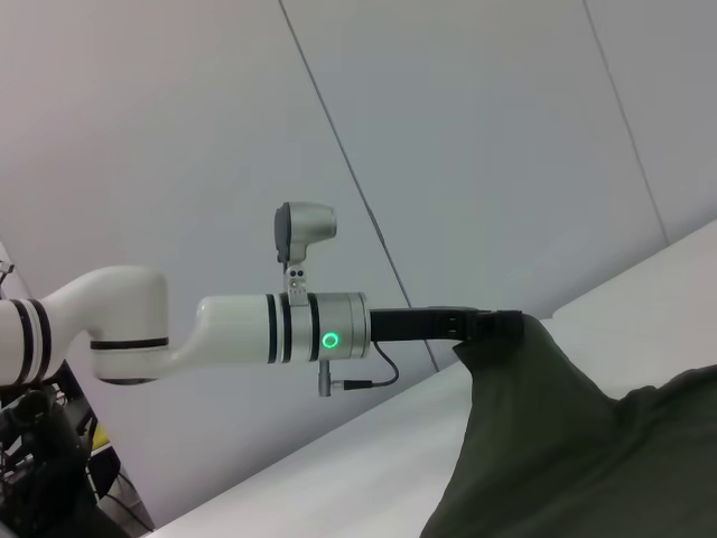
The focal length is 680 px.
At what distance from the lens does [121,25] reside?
0.772m

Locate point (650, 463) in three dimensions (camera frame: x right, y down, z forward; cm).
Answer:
(20.7, 13.9, 49.7)

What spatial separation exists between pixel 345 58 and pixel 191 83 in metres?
0.189

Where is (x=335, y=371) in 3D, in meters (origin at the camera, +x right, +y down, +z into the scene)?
(-0.038, 0.130, 0.885)

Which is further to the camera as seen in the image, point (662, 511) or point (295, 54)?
point (295, 54)

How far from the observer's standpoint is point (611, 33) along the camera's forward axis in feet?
3.051

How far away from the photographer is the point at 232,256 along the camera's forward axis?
32.79 inches

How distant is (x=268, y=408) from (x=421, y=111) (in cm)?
42.8

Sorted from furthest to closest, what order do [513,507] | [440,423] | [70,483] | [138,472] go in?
1. [70,483]
2. [138,472]
3. [440,423]
4. [513,507]

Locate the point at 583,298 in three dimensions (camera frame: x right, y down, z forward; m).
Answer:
(0.295, 0.037, 0.923)

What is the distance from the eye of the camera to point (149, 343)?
0.519m

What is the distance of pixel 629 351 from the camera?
0.709 metres

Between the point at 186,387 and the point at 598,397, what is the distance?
49.7 centimetres

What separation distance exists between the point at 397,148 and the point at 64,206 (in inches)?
15.87

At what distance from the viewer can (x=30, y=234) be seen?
2.549 ft

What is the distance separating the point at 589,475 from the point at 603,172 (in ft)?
1.830

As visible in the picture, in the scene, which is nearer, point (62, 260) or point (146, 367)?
point (146, 367)

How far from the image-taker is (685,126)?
0.978 meters

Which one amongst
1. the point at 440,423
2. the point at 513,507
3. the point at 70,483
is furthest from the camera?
the point at 70,483

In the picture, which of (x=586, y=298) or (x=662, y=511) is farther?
(x=586, y=298)

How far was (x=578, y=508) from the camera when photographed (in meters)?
0.483

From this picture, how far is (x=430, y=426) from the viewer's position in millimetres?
746

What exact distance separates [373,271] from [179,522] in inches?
14.97
